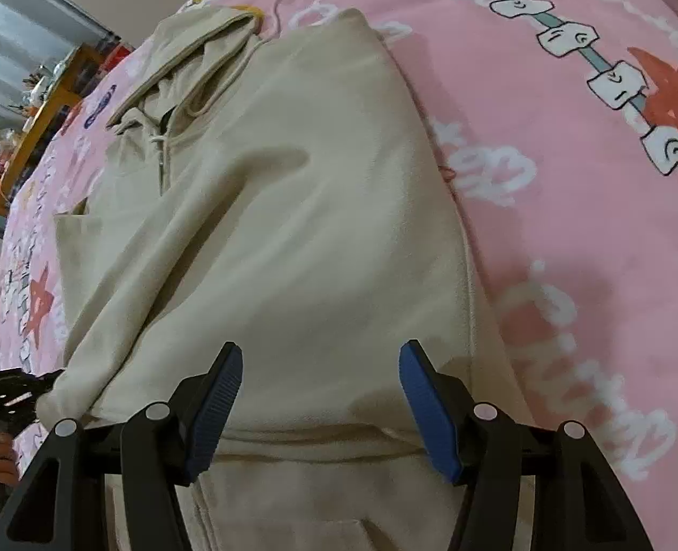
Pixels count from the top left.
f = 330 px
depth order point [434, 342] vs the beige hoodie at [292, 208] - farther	The beige hoodie at [292, 208].
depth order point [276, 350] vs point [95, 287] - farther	Point [95, 287].
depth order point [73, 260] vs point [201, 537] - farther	Point [73, 260].
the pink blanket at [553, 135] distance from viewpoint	7.0 inches.
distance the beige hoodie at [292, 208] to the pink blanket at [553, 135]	7.6 inches.
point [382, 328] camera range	6.2 inches.
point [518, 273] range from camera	6.9 inches.
